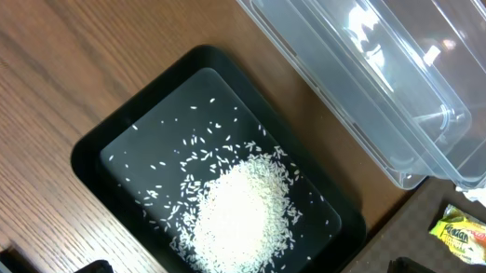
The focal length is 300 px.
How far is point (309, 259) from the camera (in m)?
0.353
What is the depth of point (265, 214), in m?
0.346
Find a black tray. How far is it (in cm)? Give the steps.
Pixel: (140, 136)
Edges: (156, 258), (289, 132)
Span in pixels = sqrt((289 - 156)^2 + (258 - 132)^2) = 183 px
True span ≈ 20.0 cm
Depth = focal length * true span / span in pixels = 300 * 20.0 / 183 = 32.8 cm
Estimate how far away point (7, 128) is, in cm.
31.0
